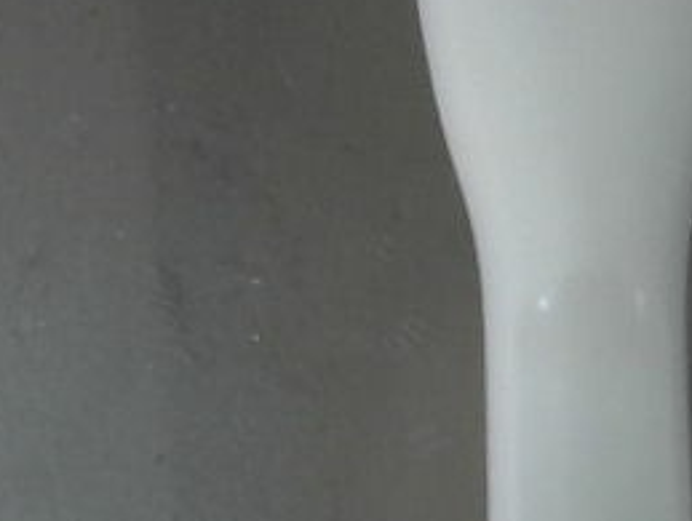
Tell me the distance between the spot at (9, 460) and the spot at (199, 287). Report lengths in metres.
Roughly 0.044 meters.
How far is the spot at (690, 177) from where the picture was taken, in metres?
Roughly 0.146 meters.
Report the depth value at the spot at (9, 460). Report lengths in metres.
Roughly 0.211 meters.
